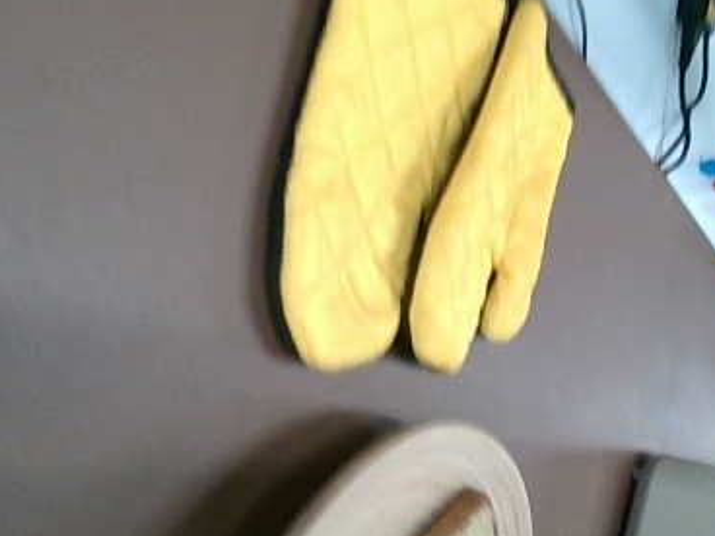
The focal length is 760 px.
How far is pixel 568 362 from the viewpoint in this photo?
0.62m

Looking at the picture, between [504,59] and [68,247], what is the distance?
0.27m

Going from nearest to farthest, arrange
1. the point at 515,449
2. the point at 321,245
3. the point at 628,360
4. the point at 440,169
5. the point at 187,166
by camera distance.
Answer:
the point at 187,166 < the point at 321,245 < the point at 440,169 < the point at 515,449 < the point at 628,360

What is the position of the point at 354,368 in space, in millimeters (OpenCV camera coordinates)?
(-1, 53, 394)

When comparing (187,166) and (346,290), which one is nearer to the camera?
(187,166)

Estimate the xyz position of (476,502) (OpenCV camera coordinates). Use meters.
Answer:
(0.068, 0.134, 0.418)

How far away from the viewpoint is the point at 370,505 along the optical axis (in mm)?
359

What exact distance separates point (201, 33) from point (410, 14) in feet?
0.38

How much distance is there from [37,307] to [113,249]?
3.4 cm

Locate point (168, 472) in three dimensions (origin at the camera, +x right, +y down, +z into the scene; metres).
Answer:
(-0.076, 0.083, 0.306)

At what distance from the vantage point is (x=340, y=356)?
35.3 cm

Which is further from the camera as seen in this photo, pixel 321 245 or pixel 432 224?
pixel 432 224

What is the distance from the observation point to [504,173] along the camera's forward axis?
0.43 metres

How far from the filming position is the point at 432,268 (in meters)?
0.38

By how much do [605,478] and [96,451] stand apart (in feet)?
1.91

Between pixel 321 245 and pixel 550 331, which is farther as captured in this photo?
pixel 550 331

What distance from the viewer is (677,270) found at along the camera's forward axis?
0.85 metres

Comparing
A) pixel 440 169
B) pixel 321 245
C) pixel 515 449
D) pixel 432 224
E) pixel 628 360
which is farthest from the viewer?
pixel 628 360

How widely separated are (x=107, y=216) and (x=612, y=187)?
0.50 metres

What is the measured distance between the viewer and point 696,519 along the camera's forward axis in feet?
2.40

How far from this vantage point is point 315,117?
0.34m

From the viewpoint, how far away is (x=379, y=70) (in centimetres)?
36.3

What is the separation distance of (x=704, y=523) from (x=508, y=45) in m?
0.56
